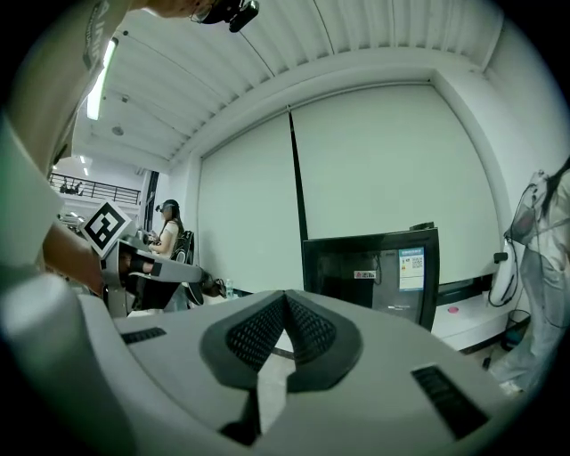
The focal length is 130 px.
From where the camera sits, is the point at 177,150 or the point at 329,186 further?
the point at 177,150

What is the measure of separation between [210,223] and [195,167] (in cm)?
112.6

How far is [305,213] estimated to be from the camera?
1.180 metres

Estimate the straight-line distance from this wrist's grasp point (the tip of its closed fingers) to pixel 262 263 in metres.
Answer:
1.244

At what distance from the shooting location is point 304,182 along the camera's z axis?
3.948 feet

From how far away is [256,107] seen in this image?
1.313 meters

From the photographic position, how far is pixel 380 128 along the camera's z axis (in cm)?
89.1

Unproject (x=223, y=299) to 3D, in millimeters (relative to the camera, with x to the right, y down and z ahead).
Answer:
(-729, 892, 1382)

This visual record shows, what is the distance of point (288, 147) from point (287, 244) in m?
0.983

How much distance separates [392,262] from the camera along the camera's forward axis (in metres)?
0.283

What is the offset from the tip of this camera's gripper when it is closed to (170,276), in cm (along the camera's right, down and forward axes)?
(-15.7, 2.2, 4.3)

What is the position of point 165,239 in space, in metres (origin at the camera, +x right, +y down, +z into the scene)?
(-1.276, 0.158, 1.137)

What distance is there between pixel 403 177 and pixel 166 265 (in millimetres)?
1328

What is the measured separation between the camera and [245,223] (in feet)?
4.684

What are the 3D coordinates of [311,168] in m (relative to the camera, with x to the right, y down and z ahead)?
(0.236, -0.513, 1.178)

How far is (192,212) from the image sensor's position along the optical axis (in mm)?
1883

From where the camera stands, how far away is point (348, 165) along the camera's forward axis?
102.3 centimetres

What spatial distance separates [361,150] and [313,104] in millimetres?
849

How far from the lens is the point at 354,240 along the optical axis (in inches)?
13.53

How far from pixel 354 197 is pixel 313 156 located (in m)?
0.552

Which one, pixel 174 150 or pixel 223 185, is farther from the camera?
pixel 174 150

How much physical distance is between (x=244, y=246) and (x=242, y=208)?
1.372 ft

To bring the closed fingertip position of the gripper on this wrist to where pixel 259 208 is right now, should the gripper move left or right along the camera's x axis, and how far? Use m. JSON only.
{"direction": "left", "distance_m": 0.262}

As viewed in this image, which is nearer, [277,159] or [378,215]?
[378,215]

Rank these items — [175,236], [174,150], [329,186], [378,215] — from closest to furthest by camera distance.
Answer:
1. [378,215]
2. [329,186]
3. [175,236]
4. [174,150]

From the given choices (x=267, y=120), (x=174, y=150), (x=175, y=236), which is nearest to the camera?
(x=175, y=236)

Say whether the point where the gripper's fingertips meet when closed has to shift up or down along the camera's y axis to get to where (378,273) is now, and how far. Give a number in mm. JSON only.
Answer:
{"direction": "down", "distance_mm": 78}
